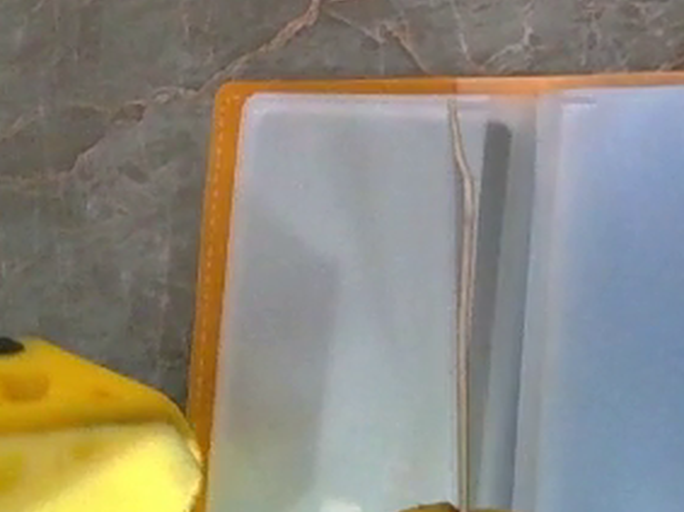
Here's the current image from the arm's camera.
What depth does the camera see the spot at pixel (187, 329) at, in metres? 0.212 metres
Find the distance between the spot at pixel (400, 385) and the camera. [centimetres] 16.6 centimetres
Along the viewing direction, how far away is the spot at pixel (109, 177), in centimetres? 22.8 centimetres
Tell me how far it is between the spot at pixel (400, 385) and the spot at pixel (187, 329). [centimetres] 6.3 centimetres
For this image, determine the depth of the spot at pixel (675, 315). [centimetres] 13.5 centimetres
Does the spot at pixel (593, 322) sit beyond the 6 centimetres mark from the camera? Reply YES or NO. YES
